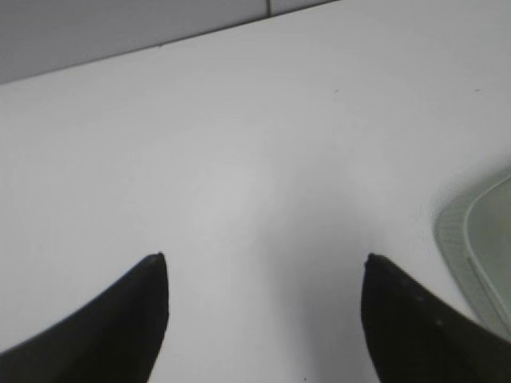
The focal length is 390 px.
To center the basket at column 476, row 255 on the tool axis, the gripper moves 160 mm to the right and 86 mm down.
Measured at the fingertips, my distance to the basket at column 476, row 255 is 237 mm.
